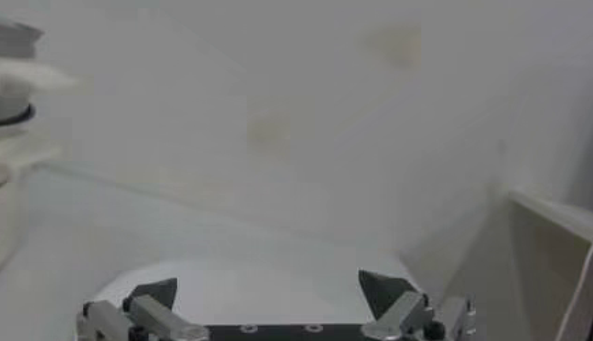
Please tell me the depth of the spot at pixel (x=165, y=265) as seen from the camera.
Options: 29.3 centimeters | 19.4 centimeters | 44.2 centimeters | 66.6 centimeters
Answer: 44.2 centimeters
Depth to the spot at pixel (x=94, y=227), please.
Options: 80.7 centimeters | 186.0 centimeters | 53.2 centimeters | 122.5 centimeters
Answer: 53.2 centimeters
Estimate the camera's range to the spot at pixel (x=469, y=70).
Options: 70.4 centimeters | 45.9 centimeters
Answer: 70.4 centimeters
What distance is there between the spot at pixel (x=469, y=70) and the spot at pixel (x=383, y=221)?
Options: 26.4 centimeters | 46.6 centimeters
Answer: 26.4 centimeters
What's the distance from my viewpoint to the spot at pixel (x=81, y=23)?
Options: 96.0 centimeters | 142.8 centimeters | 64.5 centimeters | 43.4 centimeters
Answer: 64.5 centimeters
